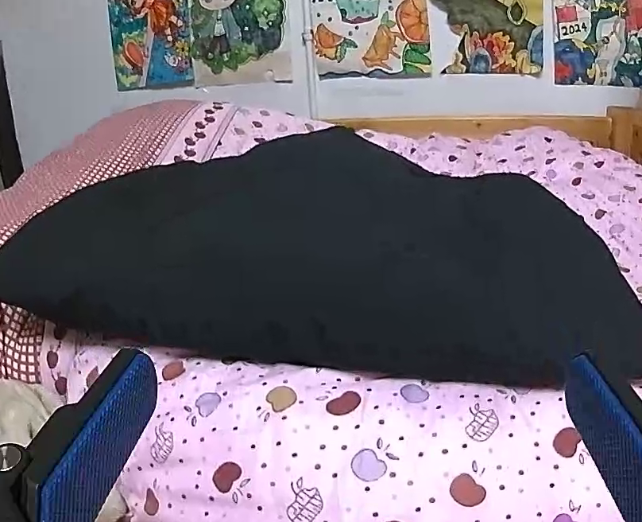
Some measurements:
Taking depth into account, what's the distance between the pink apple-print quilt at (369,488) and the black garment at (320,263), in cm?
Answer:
Approx. 13.6 centimetres.
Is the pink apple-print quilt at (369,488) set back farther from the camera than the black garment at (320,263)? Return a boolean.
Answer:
False
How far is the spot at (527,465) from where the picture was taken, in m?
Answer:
Approx. 0.242 metres.
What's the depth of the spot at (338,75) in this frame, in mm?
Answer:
Approx. 1051 millimetres.
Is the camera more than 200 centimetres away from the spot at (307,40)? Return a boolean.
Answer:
False
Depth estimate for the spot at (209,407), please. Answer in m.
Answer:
Approx. 0.297 metres.
